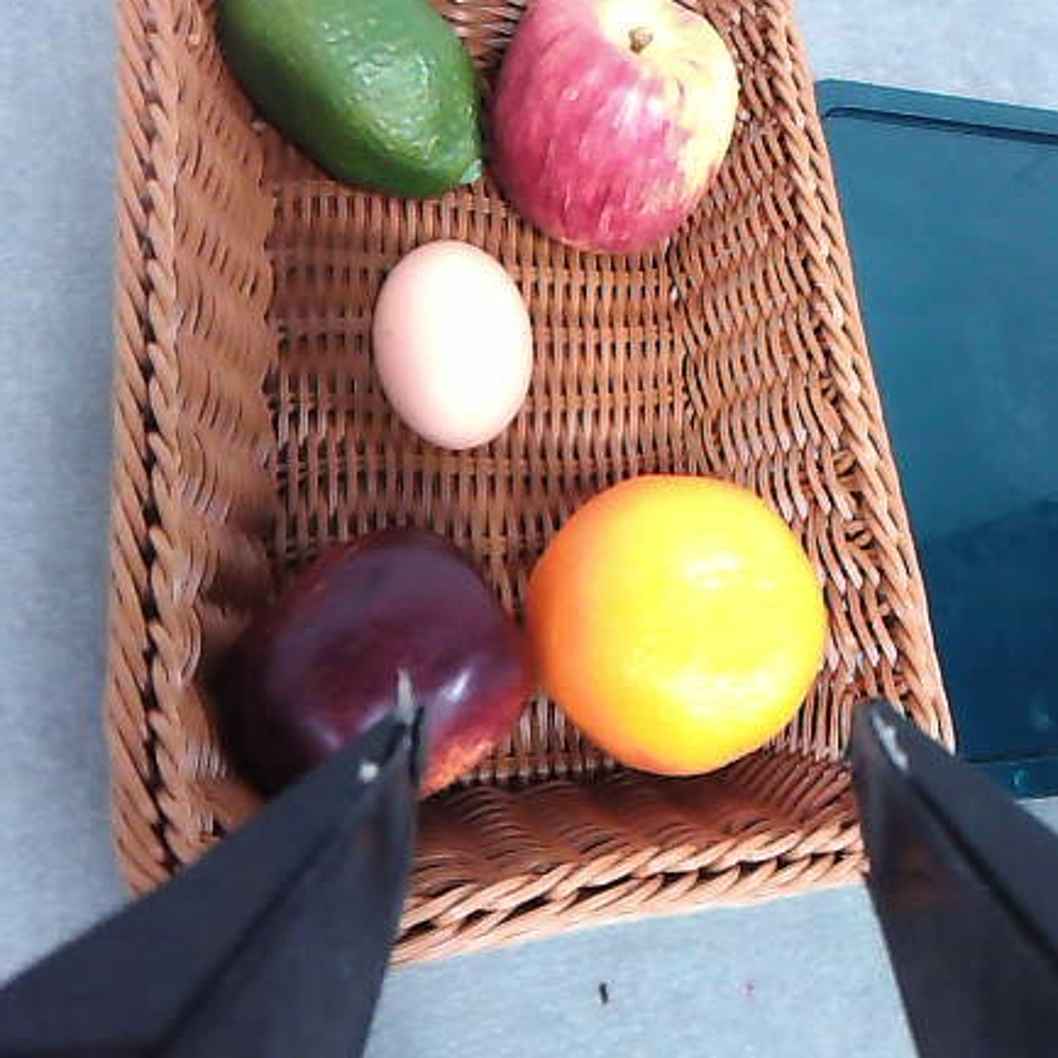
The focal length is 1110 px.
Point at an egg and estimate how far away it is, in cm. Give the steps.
Pixel: (453, 340)
Endpoints: (452, 240), (452, 448)
Size in pixels = 448 − 240 = 208 px
True size ≈ 5.8 cm
Depth = focal length × true size ÷ size in pixels = 1110 × 5.8 ÷ 208 = 31.0 cm
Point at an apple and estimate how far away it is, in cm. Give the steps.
Pixel: (614, 111)
Endpoints: (502, 63), (717, 170)
Size in pixels = √((717 − 502)² + (170 − 63)²) = 240 px
True size ≈ 6.8 cm
Depth = focal length × true size ÷ size in pixels = 1110 × 6.8 ÷ 240 = 31.4 cm
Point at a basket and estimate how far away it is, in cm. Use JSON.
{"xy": [182, 375], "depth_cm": 25.4}
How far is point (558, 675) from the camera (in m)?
0.273
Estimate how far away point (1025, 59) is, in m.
0.492
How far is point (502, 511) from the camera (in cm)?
32.5
